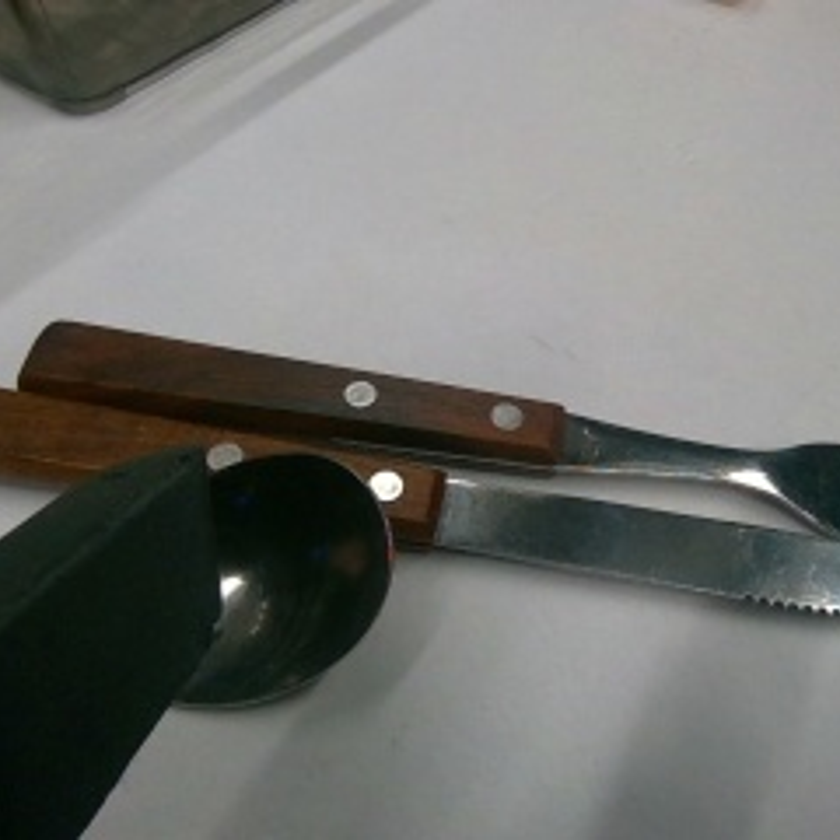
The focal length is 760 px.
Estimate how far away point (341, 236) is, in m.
0.174
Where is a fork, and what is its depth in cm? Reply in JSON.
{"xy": [610, 435], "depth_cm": 14.3}
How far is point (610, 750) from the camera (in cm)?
11.5
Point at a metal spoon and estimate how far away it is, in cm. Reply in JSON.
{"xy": [285, 579], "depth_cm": 11.5}
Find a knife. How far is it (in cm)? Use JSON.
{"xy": [470, 516], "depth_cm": 12.9}
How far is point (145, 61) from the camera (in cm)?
19.6
